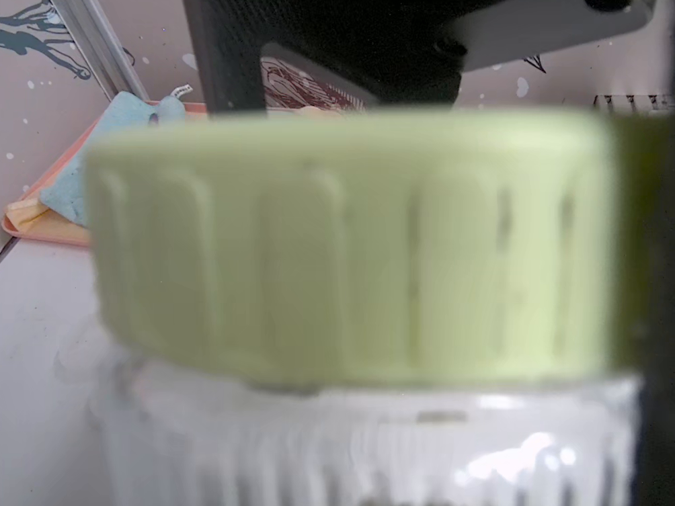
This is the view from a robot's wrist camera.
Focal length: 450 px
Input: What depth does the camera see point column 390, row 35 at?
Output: Its depth is about 10.8 cm.
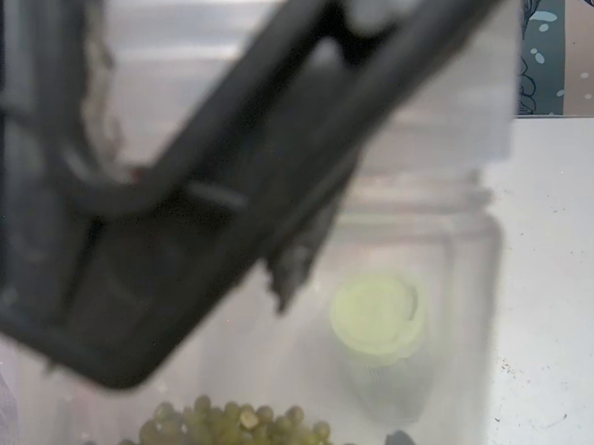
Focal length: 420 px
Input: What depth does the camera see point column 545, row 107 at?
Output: Its depth is about 69.1 cm.
